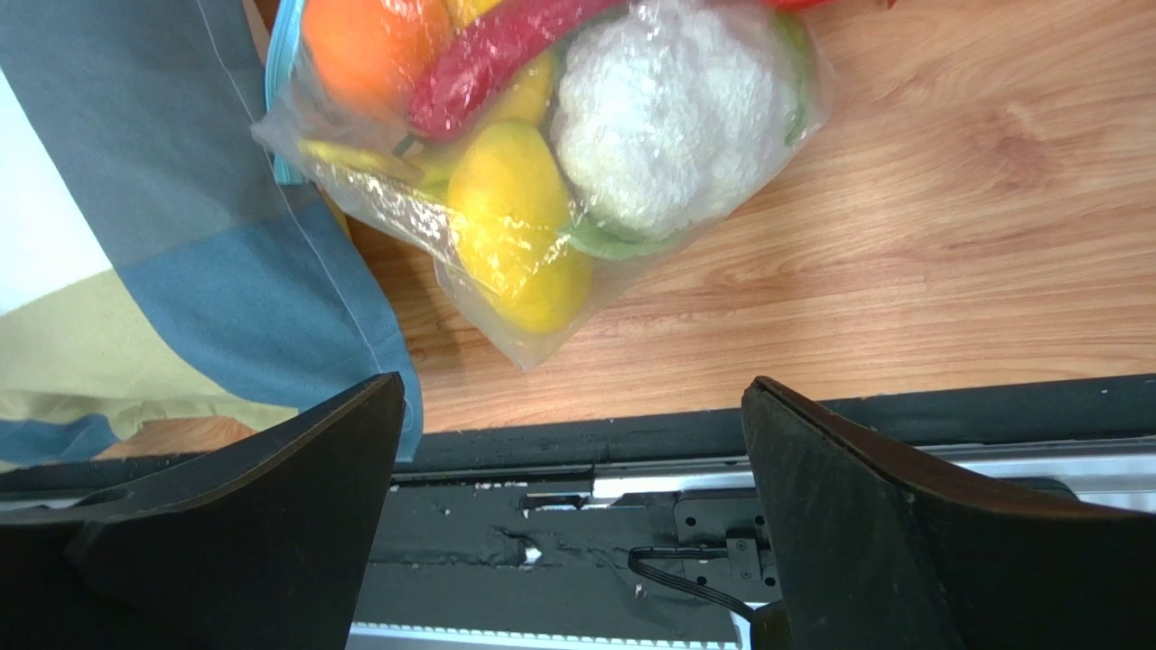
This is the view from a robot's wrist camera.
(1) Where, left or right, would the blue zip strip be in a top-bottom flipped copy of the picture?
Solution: Left.
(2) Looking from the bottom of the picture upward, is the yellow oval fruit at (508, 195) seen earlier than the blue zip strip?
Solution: Yes.
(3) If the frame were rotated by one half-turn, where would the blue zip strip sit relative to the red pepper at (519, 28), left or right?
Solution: Right.
